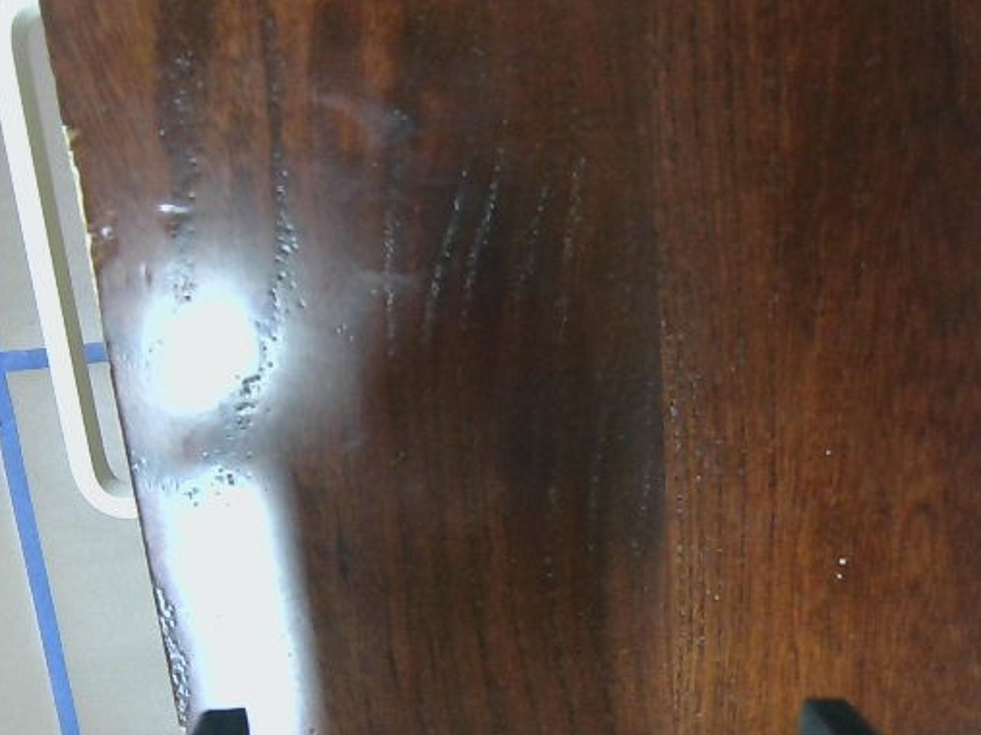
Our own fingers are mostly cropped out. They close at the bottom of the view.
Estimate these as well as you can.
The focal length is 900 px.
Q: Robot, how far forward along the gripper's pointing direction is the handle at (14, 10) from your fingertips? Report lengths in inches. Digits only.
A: 4.7
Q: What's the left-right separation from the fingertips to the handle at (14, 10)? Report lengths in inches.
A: 5.5 left
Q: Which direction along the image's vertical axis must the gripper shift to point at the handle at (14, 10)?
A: up
